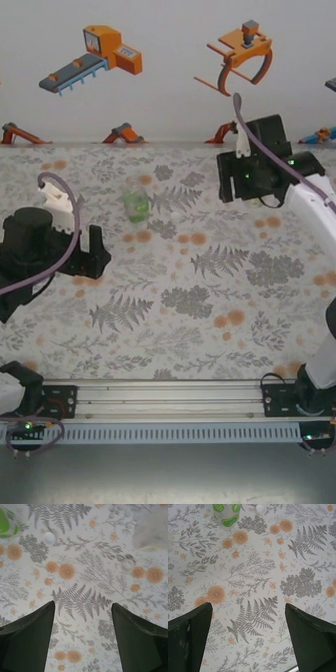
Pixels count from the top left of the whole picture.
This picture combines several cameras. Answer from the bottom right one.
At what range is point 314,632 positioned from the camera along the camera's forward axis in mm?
86

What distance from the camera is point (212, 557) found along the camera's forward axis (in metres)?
0.36

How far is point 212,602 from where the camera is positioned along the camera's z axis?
34.5cm

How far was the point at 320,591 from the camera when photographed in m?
0.41

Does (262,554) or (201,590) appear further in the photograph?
(262,554)

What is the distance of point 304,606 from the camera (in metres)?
0.39

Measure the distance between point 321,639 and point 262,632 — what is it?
0.975 ft

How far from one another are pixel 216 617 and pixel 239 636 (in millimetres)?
77

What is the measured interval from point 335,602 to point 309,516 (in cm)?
28.1

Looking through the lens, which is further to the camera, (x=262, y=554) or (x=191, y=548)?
(x=262, y=554)

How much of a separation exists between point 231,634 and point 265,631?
0.09 m

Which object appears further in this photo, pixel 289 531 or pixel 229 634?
pixel 289 531

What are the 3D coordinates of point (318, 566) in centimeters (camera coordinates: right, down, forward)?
(20.0, -6.6, 42.0)

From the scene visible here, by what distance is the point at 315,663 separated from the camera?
3.43 inches

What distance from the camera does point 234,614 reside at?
0.35 metres

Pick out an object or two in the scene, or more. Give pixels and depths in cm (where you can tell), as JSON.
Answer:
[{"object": "green-labelled bottle", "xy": [226, 512], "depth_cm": 30.1}, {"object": "small white cap", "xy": [260, 508]}]

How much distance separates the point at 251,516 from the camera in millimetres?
398

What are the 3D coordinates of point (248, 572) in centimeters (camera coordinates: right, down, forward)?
(-1.0, -4.3, 37.4)
